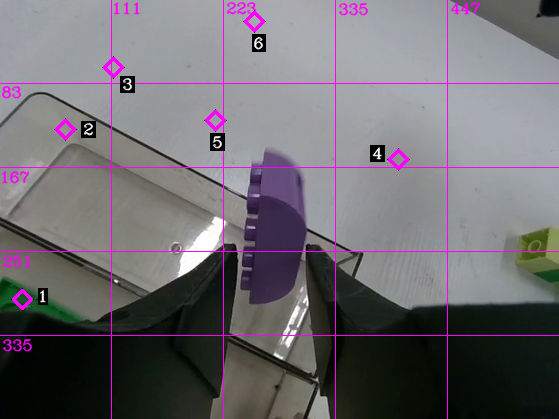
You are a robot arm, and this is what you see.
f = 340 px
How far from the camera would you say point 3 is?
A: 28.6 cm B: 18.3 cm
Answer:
A
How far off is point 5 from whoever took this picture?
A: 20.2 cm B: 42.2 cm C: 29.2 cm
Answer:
C
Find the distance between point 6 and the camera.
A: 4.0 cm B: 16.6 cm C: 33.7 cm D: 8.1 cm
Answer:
C
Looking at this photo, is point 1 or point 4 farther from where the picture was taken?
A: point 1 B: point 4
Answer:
B
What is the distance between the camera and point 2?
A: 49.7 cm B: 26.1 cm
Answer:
B
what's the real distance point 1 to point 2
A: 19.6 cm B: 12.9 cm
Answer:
B
